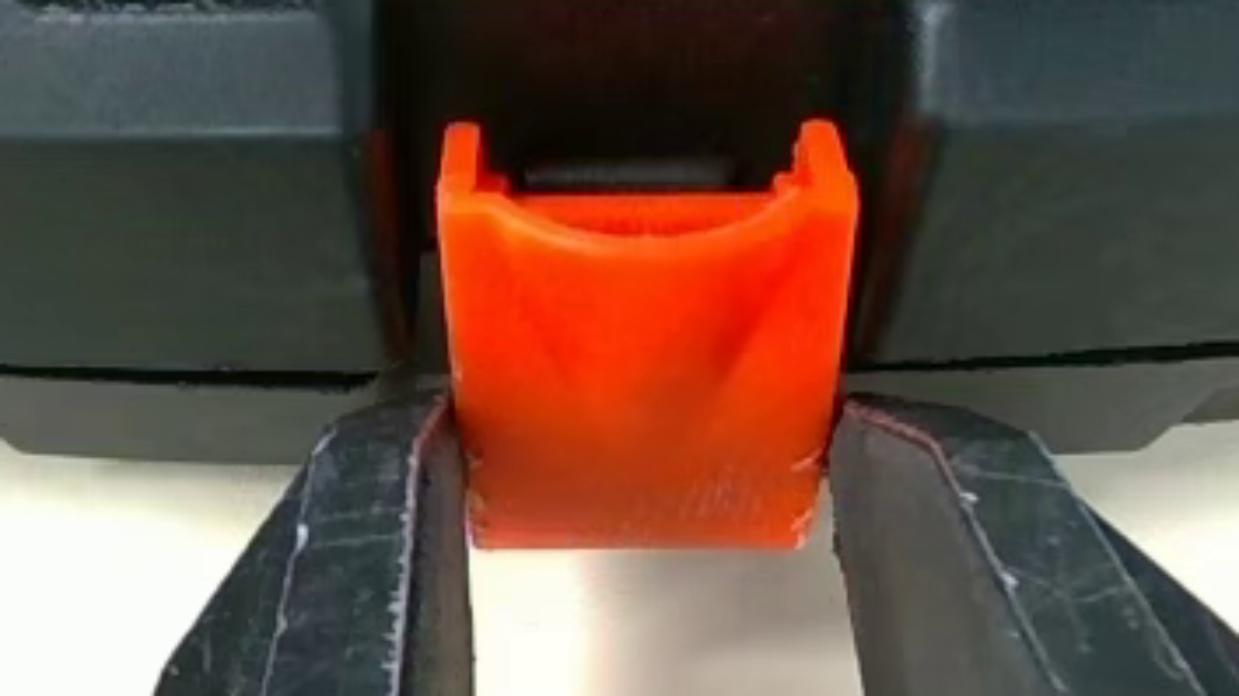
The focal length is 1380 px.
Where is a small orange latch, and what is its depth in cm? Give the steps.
Location: (642, 337)
Edge pixels: (449, 335), (841, 335)
Apparent span = 841 − 449 = 392 px
Actual span ≈ 2.8 cm
Distance from the camera = focal length × actual span ÷ apparent span = 1380 × 2.8 ÷ 392 = 9.9 cm
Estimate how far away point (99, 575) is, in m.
0.14
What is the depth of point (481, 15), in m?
0.09
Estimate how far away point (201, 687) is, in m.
0.07
